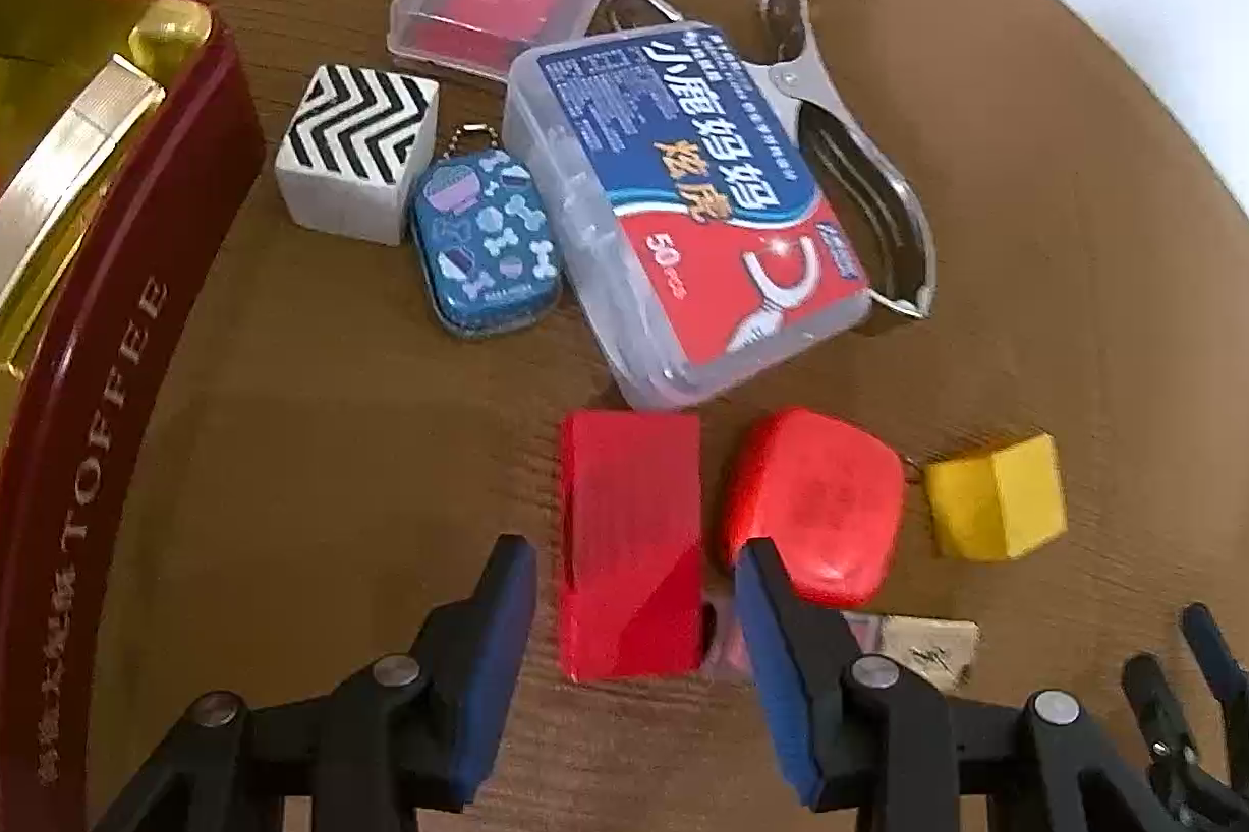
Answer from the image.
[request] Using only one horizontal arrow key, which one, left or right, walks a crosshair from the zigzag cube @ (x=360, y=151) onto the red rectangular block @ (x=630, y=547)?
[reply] right
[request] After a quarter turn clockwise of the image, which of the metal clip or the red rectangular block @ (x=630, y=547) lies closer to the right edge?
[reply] the metal clip
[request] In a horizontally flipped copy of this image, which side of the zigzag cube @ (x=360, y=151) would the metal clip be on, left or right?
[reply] left
